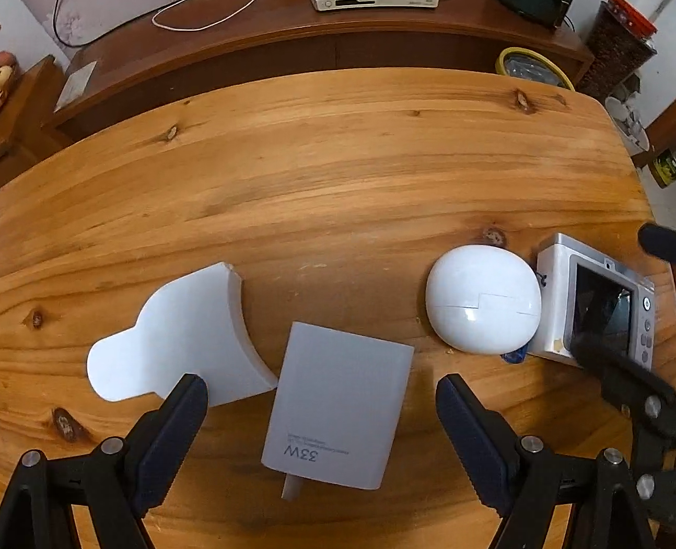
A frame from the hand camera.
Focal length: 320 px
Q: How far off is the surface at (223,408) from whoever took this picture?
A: About 12.5 cm
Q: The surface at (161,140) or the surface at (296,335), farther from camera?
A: The surface at (161,140)
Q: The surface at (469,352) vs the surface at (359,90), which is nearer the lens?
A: The surface at (469,352)
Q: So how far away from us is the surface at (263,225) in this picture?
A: About 14.5 cm
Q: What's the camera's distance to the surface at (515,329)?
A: About 11.5 cm
